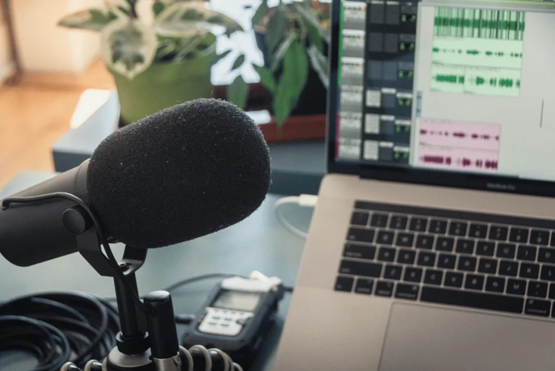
Prompt: How far into the scene is the plant pot seen at 164,86, counting from the camera, in centimetres? Just the number.
Response: 121.2

Prompt: How far into the scene is the keyboard key seen at 472,300, counting from the camera, in centimetres? Just the number.
Response: 89.8

Prompt: How far into the scene is the spot at 227,115, counting from the camera, in centimetres? Just the number.
Response: 74.4

Prompt: How far into the scene is the spot at 430,128, counting from the camera, in centimetres? Just the number.
Response: 96.1

Prompt: How far into the scene is the spot at 480,93, counting from the camera, in centimetres? Just the number.
Response: 94.1

Prompt: How far into the scene is the spot at 414,252, counting from the camera, in centimetres? Just the number.
Response: 92.7

Prompt: I'd like to know the distance between the plant pot seen at 164,86 and the keyboard key seen at 472,300. [centimetres] Just the number.
Response: 46.7

